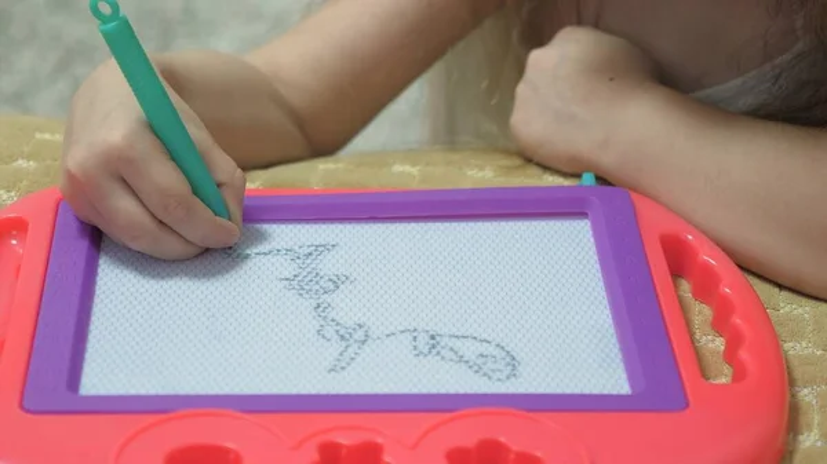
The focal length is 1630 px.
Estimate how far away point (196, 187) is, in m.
0.616
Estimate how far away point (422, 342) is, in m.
0.586
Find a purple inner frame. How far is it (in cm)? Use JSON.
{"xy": [338, 208], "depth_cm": 64.5}
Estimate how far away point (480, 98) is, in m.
0.923
